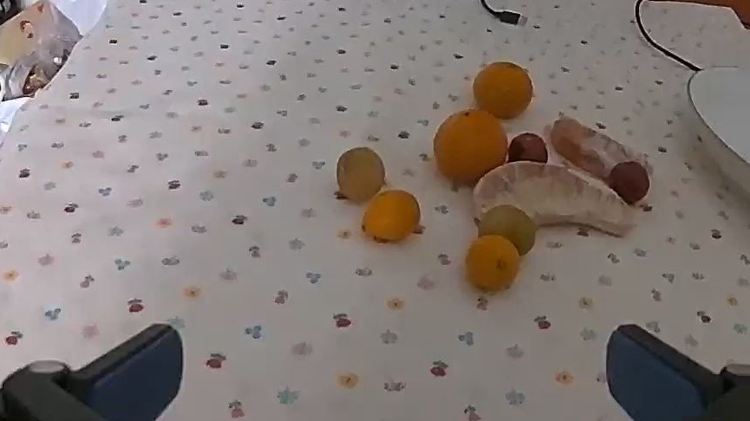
Operator: Of the two upright gridlines in a rule-of-thirds overlay, which one, right or left, is closer to the small orange @ (503,88)?
Robot: right
Operator: Suppose a fan blew on the small orange @ (503,88) from the side that faces the centre of the picture. Which way would it get pushed, left or right?
Robot: right
